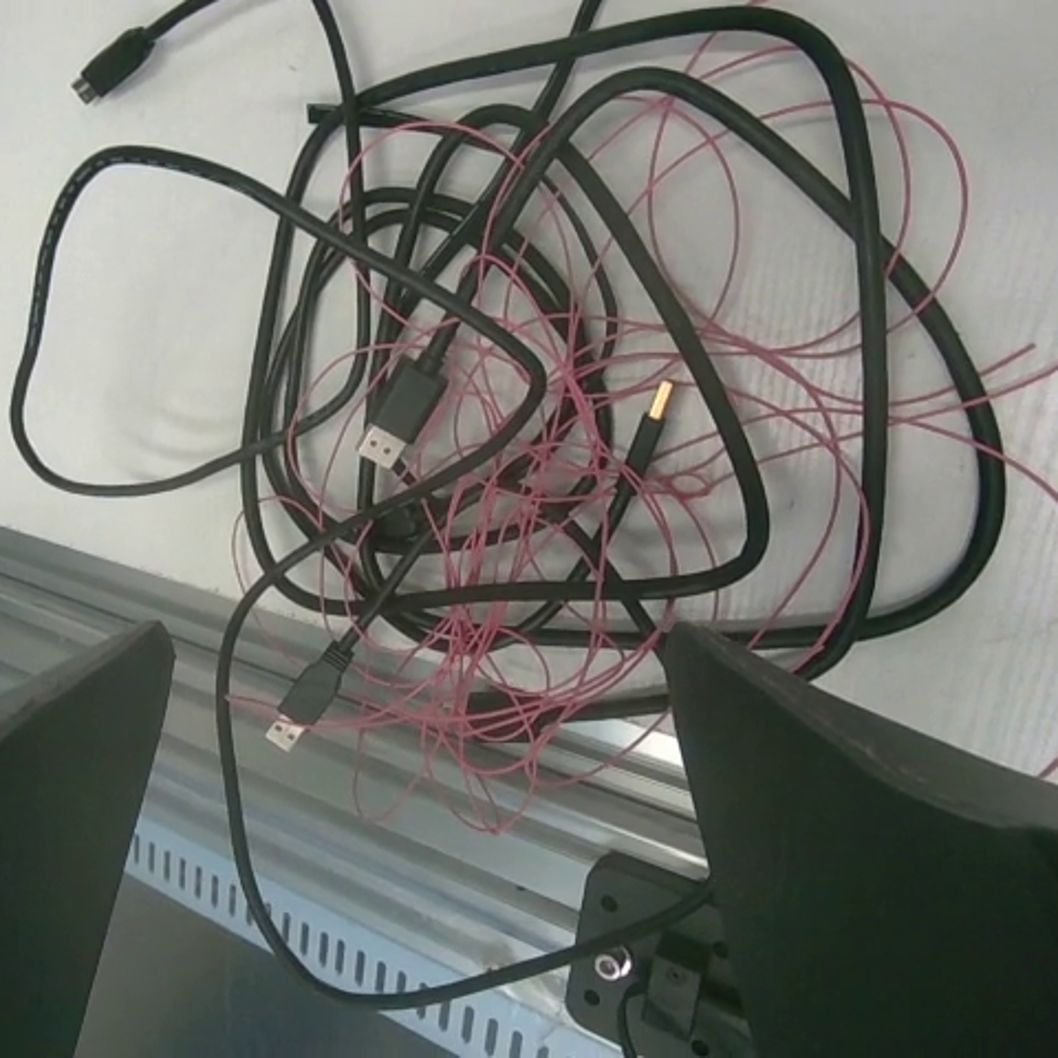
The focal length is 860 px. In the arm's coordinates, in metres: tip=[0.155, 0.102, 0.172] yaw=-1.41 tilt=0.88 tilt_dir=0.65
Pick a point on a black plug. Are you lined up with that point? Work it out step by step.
Black plug: at (120, 60)
Spot straight below the gripper: (654, 535)
Error right in the image ≈ -0.232 m
Error up in the image ≈ 0.194 m
Image right, in the arm's axes = (cos(yaw), sin(yaw)) = (cos(-1.41), sin(-1.41)) = (0.160, -0.987)
Image up, in the arm's axes = (-sin(yaw), cos(yaw)) = (0.987, 0.160)
Move = error right × image right + error up × image up = -0.232 × (0.160, -0.987) + 0.194 × (0.987, 0.160) = (0.154, 0.260) m
Target = tip + move = (0.155, 0.102) + (0.154, 0.260) = (0.309, 0.362) m
Length of the move = √(0.154² + 0.260²) = 0.302 m
Lined up (within 0.02 m)? 0.302 ≥ 0.02, so no
